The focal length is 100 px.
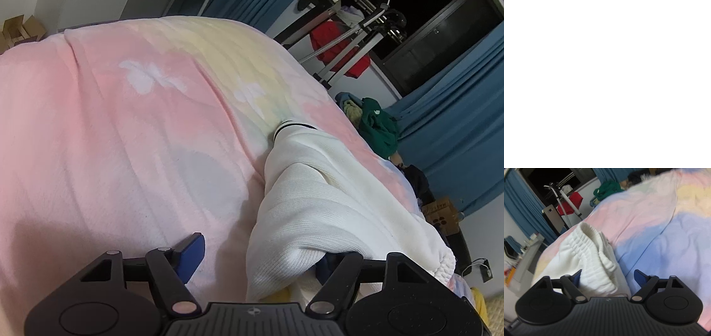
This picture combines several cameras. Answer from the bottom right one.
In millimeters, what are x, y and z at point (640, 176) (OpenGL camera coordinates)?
(420, 984, -985)

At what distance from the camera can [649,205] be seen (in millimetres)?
333

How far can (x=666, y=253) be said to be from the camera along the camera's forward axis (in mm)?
174

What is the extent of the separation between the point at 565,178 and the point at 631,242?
209.7 cm

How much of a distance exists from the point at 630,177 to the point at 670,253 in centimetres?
138.1

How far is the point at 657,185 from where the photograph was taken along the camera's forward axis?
39.8 centimetres

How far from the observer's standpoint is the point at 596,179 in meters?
1.329

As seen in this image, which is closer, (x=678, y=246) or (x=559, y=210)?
(x=678, y=246)

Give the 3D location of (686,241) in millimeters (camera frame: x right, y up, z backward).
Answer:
(163, 16, -159)

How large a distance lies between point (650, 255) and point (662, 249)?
30 mm

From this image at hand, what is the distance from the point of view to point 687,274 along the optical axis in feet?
0.386

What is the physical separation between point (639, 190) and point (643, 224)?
0.307 m

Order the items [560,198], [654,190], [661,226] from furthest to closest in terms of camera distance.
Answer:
1. [560,198]
2. [654,190]
3. [661,226]

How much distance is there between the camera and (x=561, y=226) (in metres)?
1.170

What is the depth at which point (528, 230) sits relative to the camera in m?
1.530

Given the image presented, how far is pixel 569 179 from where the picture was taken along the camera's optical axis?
4.961 ft

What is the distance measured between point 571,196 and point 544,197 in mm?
1074

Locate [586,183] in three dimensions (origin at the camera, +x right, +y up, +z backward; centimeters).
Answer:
(-39.1, 111.2, -135.3)

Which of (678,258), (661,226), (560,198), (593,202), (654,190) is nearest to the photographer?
(678,258)

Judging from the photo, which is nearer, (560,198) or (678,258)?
(678,258)

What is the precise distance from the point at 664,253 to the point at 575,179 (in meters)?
1.987

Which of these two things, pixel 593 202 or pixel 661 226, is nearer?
pixel 661 226

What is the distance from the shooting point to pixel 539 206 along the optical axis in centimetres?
135.0
